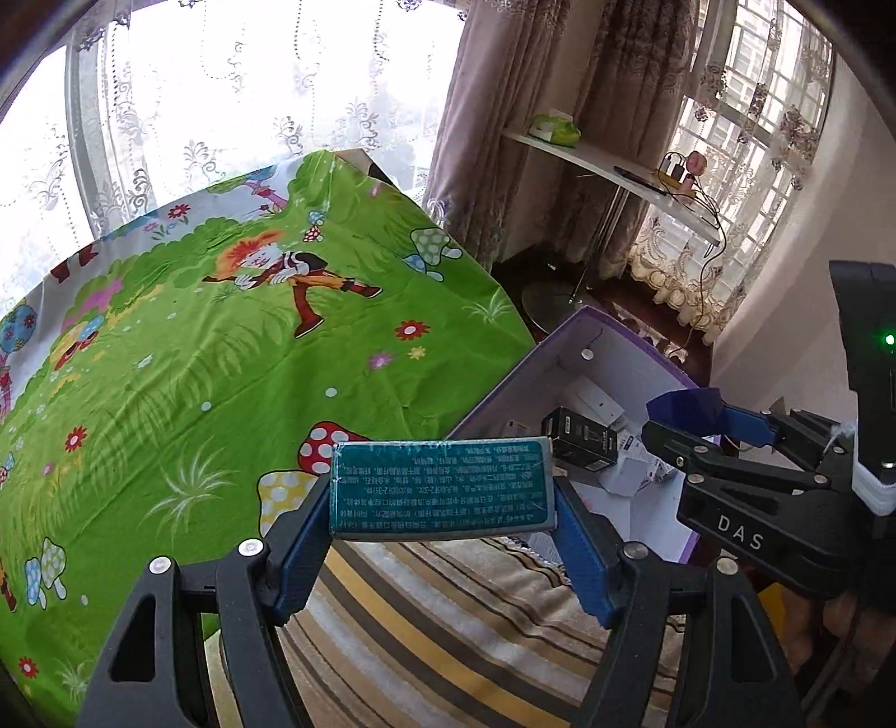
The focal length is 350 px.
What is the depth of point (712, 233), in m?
0.62
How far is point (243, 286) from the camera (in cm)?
36.8
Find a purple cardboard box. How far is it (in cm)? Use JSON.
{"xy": [626, 367], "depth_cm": 42.3}
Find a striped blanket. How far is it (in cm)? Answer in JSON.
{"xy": [477, 633], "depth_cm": 12.6}
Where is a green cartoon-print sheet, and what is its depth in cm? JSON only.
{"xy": [185, 372], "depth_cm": 27.7}
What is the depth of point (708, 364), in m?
1.31
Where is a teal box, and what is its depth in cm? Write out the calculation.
Pixel: (446, 489)
Edge pixels: (440, 440), (443, 539)
Apparent size = √((443 − 440)² + (539 − 440)²) = 99 px
Physical size ≈ 3.0 cm
Distance from the camera = focal length × physical size ÷ apparent size = 350 × 3.0 ÷ 99 = 10.6 cm
